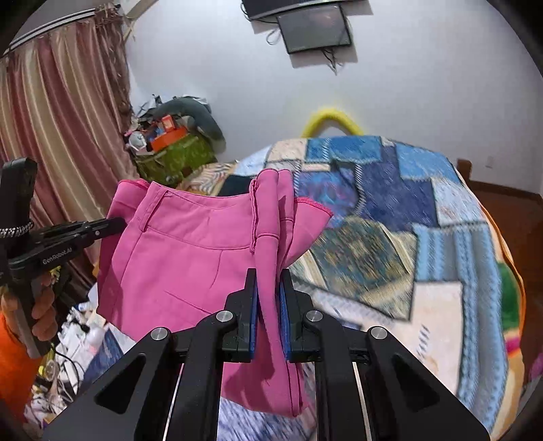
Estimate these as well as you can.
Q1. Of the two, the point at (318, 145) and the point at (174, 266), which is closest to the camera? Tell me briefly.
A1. The point at (174, 266), by the look of it.

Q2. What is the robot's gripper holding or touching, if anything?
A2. A pink garment

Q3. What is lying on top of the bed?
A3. A patchwork cover in blues and other muted colours is lying on the bed.

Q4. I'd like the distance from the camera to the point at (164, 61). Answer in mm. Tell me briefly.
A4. Close to 1248 mm.

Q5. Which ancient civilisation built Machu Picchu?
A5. The Inca

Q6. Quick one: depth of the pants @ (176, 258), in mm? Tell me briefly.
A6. Somewhere near 164 mm.

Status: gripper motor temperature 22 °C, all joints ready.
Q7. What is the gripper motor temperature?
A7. 22 °C

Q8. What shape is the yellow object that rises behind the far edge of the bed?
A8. It is a curved arch.

